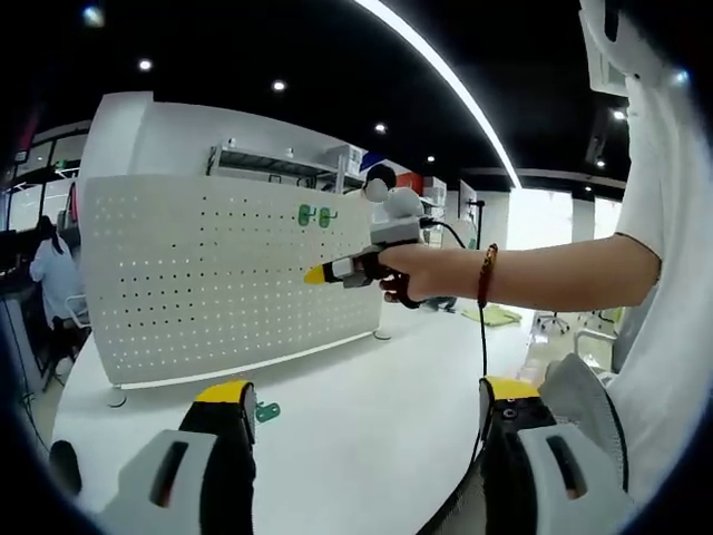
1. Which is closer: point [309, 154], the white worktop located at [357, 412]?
The white worktop located at [357, 412]
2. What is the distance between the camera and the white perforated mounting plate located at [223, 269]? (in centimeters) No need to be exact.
36cm
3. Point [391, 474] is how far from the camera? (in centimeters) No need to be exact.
22cm
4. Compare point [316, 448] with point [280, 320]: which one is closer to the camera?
Point [316, 448]
